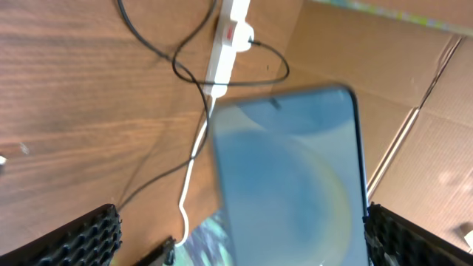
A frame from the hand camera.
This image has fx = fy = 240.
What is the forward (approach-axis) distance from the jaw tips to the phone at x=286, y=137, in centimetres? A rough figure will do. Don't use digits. four centimetres
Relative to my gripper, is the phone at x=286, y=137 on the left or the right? right
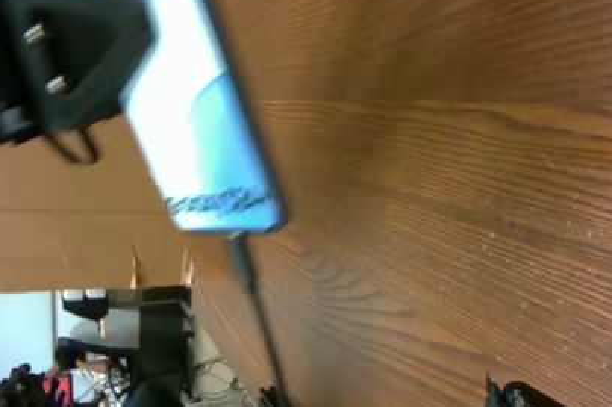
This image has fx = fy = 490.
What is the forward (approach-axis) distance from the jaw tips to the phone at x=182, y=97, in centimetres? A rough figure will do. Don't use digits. eleven centimetres
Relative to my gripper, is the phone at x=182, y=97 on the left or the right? left
